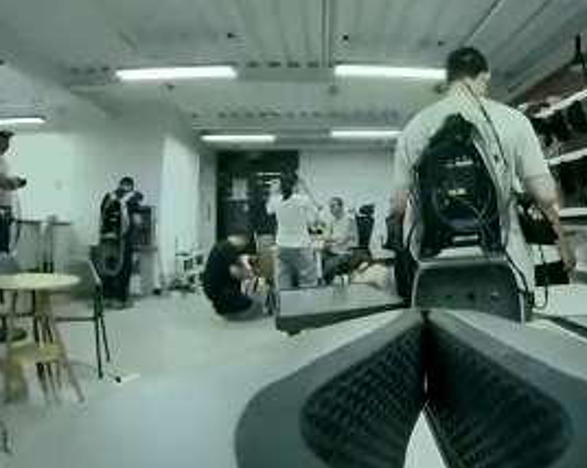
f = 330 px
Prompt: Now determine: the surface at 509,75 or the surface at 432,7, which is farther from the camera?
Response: The surface at 509,75

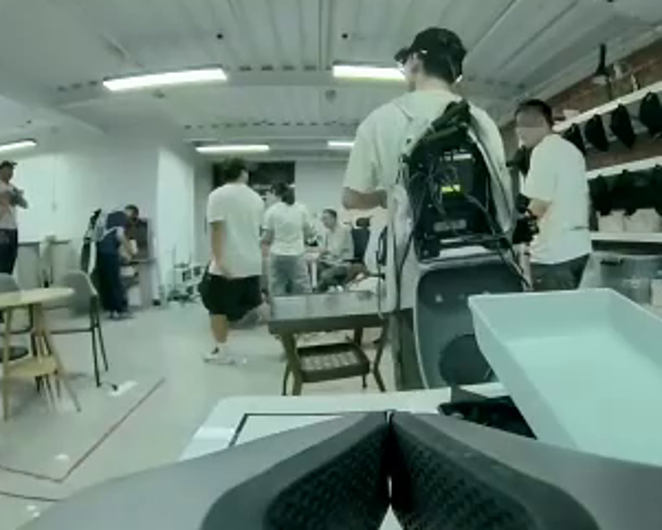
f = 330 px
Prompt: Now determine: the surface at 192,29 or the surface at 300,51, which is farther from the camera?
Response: The surface at 300,51

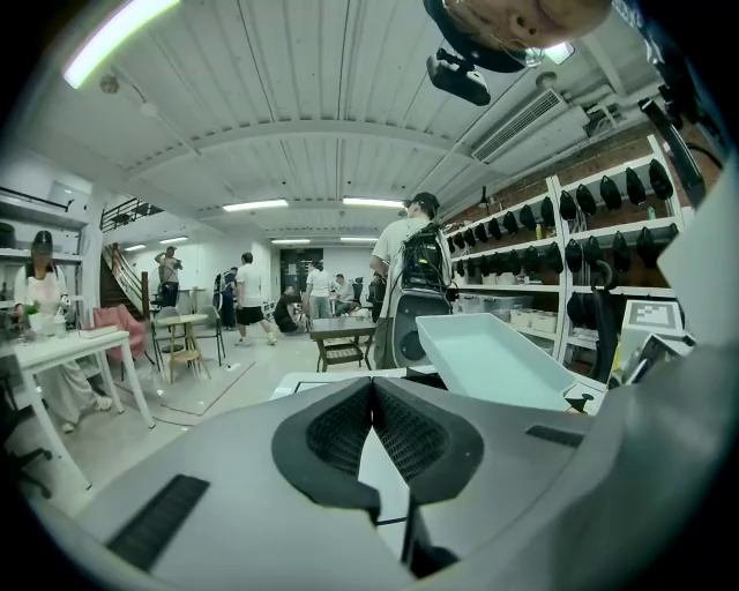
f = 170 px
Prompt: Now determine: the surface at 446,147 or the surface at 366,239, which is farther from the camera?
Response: The surface at 366,239

